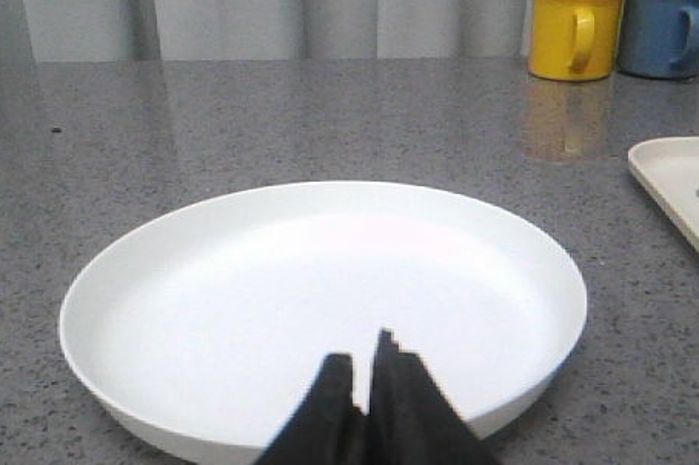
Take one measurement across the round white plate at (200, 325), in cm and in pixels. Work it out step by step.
Physical span: about 17.4 cm
Edges: (67, 357), (582, 280)
Span in the image = sqrt((582 - 67)^2 + (357 - 280)^2) = 521 px
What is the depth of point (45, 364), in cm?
26.7
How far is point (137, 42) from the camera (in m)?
0.709
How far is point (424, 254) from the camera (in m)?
0.331
